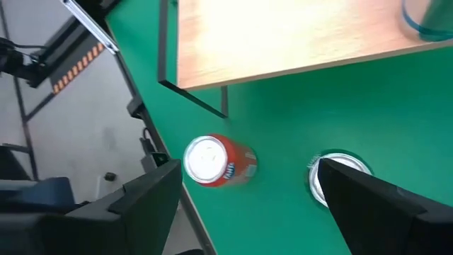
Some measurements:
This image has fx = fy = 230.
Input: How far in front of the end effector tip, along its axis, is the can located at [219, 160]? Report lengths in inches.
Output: 5.5in.
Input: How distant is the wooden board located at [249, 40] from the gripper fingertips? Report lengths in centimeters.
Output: 18.0cm.
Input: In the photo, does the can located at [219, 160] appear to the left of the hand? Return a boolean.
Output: True
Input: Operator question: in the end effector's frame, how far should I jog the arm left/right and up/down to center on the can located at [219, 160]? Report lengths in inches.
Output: Left: 0.8in, then down: 2.8in.
